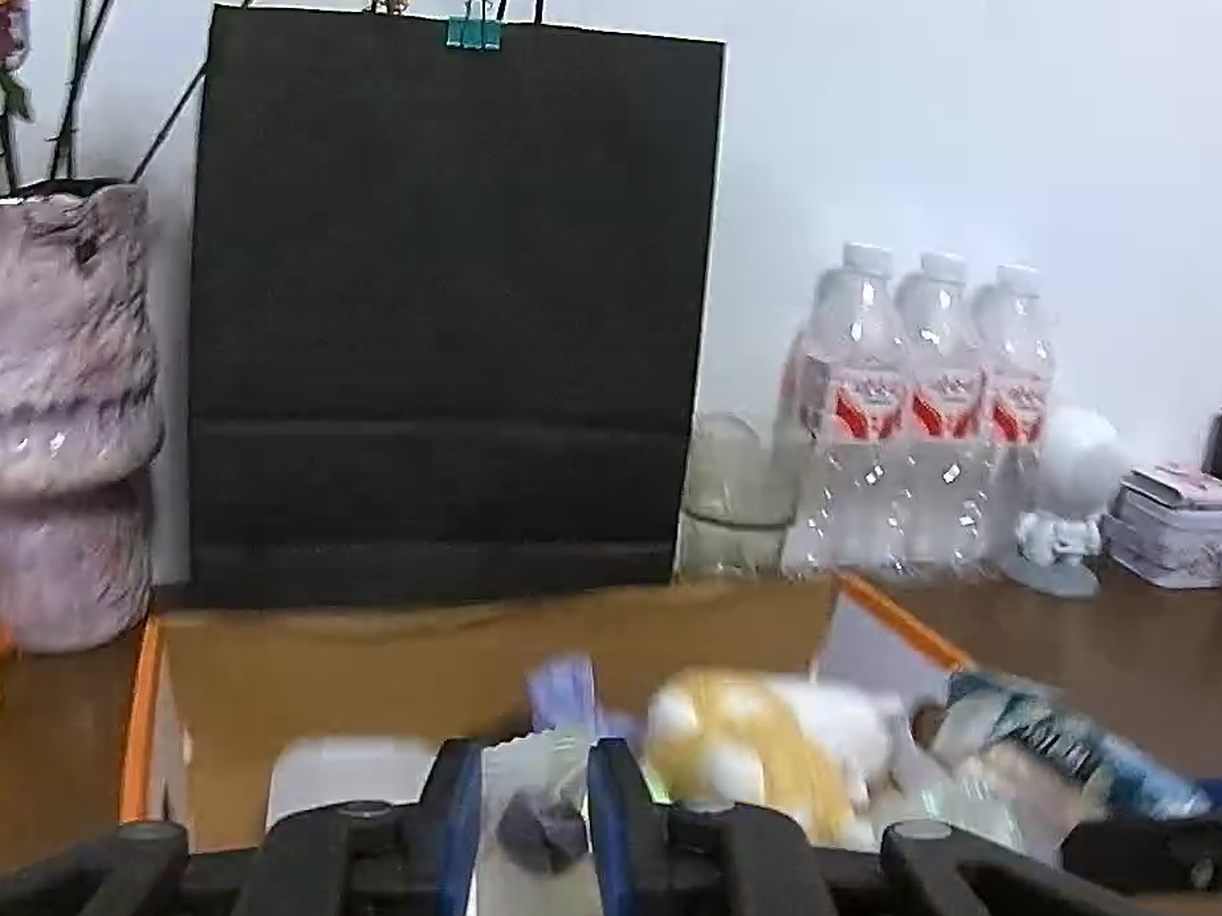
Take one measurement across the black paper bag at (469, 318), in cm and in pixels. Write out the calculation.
Physical size ≈ 25.1 cm
Edge pixels: (190, 299), (702, 334)
Size in the image = √((702 - 190)² + (334 - 299)²) = 513 px
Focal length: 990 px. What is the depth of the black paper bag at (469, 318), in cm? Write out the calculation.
Distance from the camera = focal length · physical size / size in the image = 990 · 25.1 / 513 = 48.4 cm
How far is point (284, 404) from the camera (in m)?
0.46
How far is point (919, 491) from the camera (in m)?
0.64
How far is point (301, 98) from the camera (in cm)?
42.2
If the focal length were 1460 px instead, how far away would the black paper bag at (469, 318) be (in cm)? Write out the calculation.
Distance from the camera = focal length · physical size / size in the image = 1460 · 25.1 / 513 = 71.4 cm
